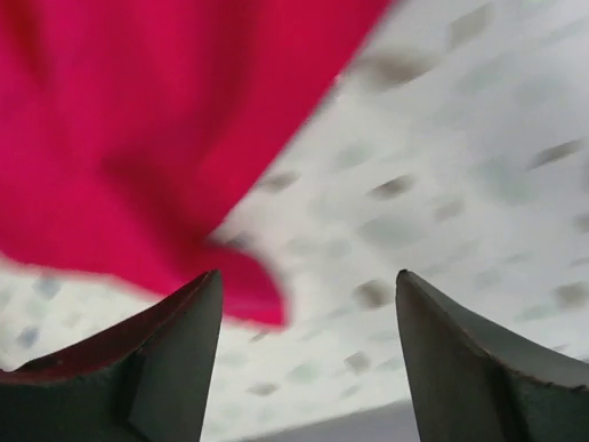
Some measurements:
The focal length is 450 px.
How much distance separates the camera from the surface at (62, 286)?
Around 287mm.
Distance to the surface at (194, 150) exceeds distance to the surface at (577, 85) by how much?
The surface at (194, 150) is 46mm farther back.
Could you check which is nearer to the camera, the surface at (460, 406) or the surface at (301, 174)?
The surface at (460, 406) is closer.
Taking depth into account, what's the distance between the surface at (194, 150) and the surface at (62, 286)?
Estimated: 159mm.
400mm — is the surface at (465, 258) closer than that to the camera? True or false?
true
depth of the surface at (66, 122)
Approximately 196mm.
